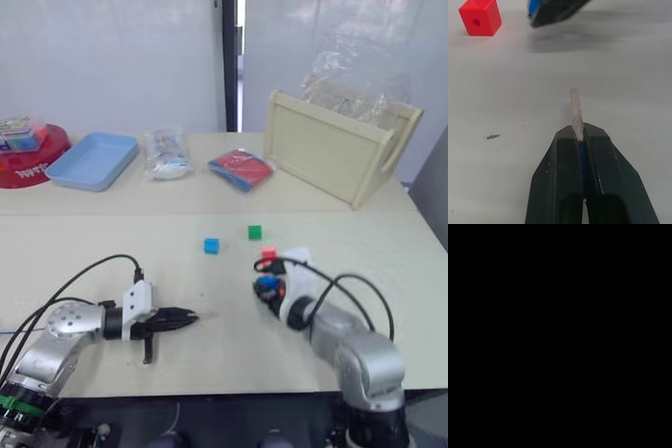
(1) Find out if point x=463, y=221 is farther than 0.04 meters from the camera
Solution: yes
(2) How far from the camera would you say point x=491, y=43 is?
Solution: The depth of point x=491, y=43 is 0.208 meters.
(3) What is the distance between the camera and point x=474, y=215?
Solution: The depth of point x=474, y=215 is 0.098 meters.
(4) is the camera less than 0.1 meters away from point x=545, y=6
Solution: no
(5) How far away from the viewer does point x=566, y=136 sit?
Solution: Point x=566, y=136 is at a depth of 0.079 meters.
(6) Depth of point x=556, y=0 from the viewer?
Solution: From the look of it, point x=556, y=0 is 0.153 meters from the camera.
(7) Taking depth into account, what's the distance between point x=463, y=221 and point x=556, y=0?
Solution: Taking depth into account, point x=463, y=221 and point x=556, y=0 are 0.155 meters apart.
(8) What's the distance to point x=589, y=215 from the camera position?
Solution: Point x=589, y=215 appears at a camera distance of 0.068 meters.
